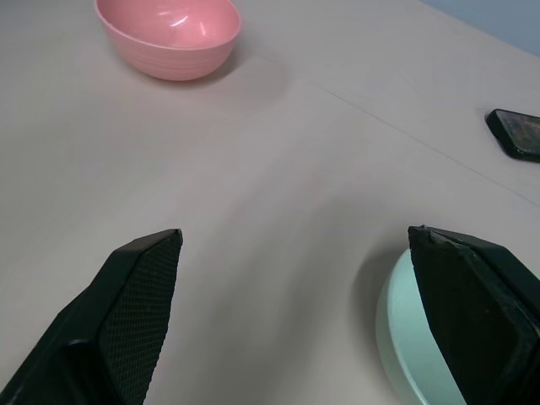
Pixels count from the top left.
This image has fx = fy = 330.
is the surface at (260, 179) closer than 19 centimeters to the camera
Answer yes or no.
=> No.
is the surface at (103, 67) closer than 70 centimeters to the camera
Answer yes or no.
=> Yes.
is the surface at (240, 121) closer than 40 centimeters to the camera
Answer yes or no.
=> Yes.
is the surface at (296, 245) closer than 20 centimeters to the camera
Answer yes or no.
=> No.
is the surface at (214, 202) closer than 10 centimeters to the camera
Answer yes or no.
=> No.
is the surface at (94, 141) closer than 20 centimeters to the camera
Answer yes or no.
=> No.
